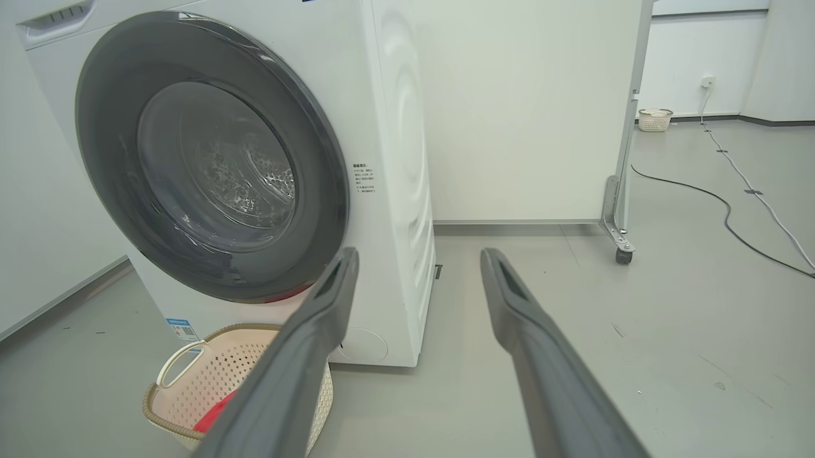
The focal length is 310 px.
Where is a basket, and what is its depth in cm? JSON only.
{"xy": [176, 402], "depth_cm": 55.4}
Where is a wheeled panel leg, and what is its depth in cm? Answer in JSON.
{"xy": [624, 255], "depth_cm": 91.0}
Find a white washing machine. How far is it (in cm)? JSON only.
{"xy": [236, 104], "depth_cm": 45.6}
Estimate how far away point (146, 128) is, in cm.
48.6
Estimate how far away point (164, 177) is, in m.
0.545
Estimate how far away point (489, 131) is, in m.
0.952
